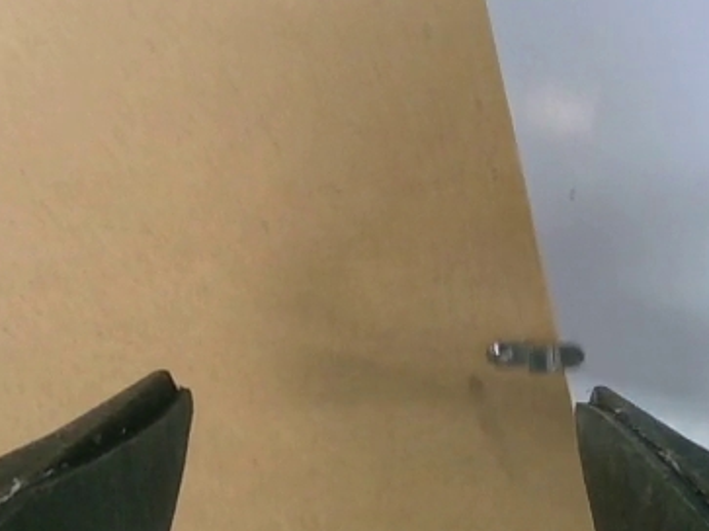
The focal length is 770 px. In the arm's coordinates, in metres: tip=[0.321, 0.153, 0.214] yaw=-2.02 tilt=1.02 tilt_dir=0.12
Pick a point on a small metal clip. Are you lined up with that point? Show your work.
Small metal clip: at (543, 358)
Going straight down, the gripper lands at: (500, 377)
Gap right in the image ≈ 0.009 m
Gap up in the image ≈ 0.006 m
Image right, in the arm's axes = (cos(yaw), sin(yaw)) = (cos(-2.02), sin(-2.02)) = (-0.434, -0.901)
Image up, in the arm's axes = (-sin(yaw), cos(yaw)) = (0.901, -0.434)
Move = gap right · image right + gap up · image up = 0.009 · (-0.434, -0.901) + 0.006 · (0.901, -0.434) = (0.002, -0.011) m
Target = tip + move = (0.321, 0.153) + (0.002, -0.011) = (0.323, 0.142) m
Length of the move = √(0.002² + (-0.011)²) = 0.011 m
Lined up (within 0.02 m)? 0.011 < 0.02, so yes
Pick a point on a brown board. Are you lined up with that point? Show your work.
Brown board: at (143, 102)
Going straight down, the gripper lands at: (500, 377)
Gap right in the image ≈ -0.053 m
Gap up in the image ≈ 0.063 m
Image right, in the arm's axes = (cos(yaw), sin(yaw)) = (cos(-2.02), sin(-2.02)) = (-0.434, -0.901)
Image up, in the arm's axes = (-sin(yaw), cos(yaw)) = (0.901, -0.434)
Move = gap right · image right + gap up · image up = -0.053 · (-0.434, -0.901) + 0.063 · (0.901, -0.434) = (0.080, 0.020) m
Target = tip + move = (0.321, 0.153) + (0.080, 0.020) = (0.401, 0.173) m
Length of the move = √(0.080² + 0.020²) = 0.082 m
Lined up (within 0.02 m)? 0.082 ≥ 0.02, so no
